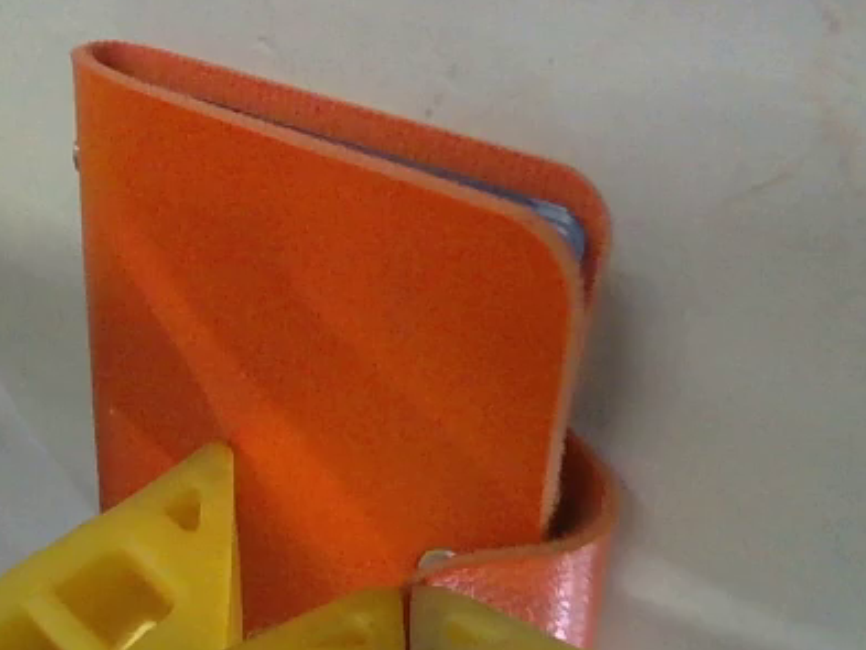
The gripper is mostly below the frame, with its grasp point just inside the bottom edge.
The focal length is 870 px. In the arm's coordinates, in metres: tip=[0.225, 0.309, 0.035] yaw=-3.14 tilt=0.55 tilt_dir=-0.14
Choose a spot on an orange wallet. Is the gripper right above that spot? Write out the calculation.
Orange wallet: pixel (333, 287)
Where the gripper would land: (455, 574)
Offset right in the picture ≈ -0.018 m
Offset up in the picture ≈ 0.033 m
Picture right, in the arm's axes = (cos(yaw), sin(yaw)) = (cos(-3.14), sin(-3.14)) = (-1.000, -0.002)
Picture up, in the arm's axes = (-sin(yaw), cos(yaw)) = (0.002, -1.000)
Move = offset right × picture right + offset up × picture up = -0.018 × (-1.000, -0.002) + 0.033 × (0.002, -1.000) = (0.018, -0.033) m
New position = tip + move = (0.225, 0.309) + (0.018, -0.033) = (0.243, 0.276) m
Distance to move = √(0.018² + (-0.033)²) = 0.038 m
Lined up (within 0.02 m)? 0.038 ≥ 0.02, so no
